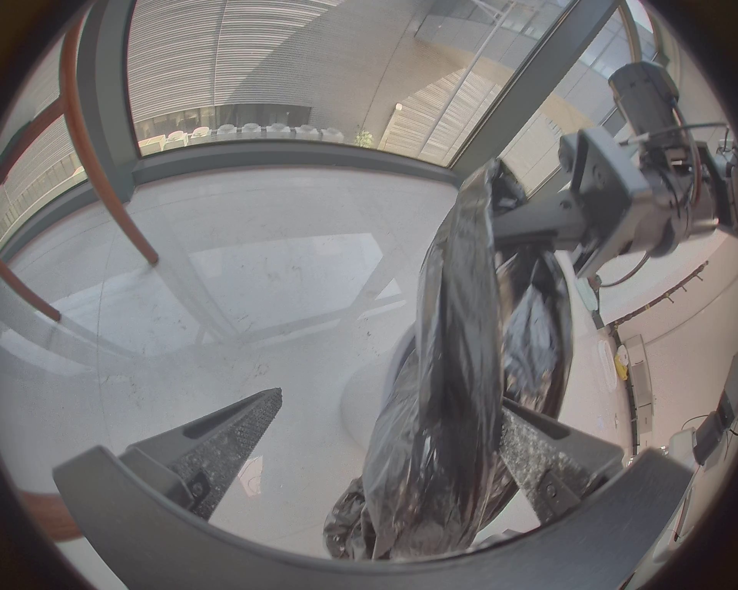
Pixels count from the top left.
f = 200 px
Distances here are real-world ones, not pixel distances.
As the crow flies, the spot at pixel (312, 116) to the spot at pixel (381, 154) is 12.9 in.
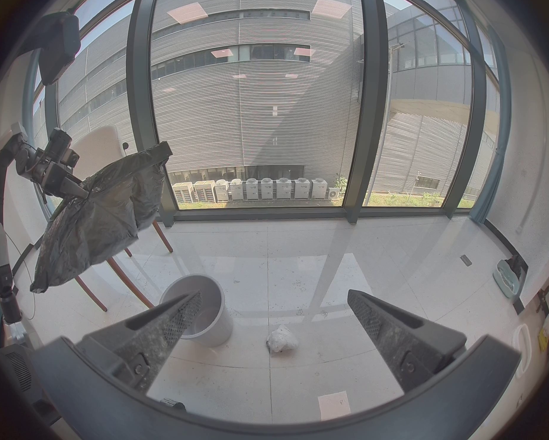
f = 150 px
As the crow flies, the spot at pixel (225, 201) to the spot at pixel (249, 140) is 19.7 in.
